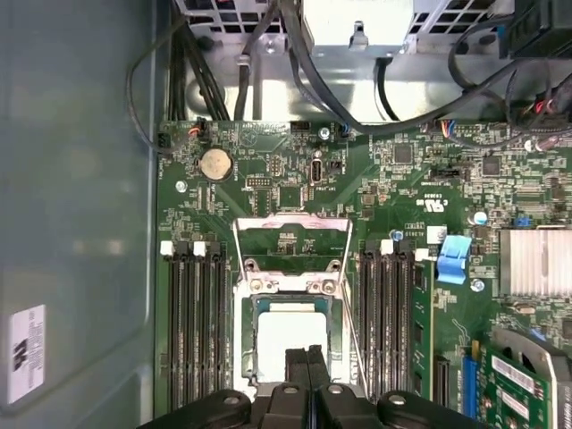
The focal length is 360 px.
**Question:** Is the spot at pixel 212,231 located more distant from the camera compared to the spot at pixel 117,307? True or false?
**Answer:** True

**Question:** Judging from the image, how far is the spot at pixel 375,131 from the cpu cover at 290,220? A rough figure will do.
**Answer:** 77 mm

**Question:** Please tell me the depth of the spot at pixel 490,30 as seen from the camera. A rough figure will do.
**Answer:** 236 mm

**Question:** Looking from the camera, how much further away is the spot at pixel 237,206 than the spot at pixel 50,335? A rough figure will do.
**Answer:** 99 mm

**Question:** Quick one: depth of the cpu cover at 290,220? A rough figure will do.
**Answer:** 227 mm

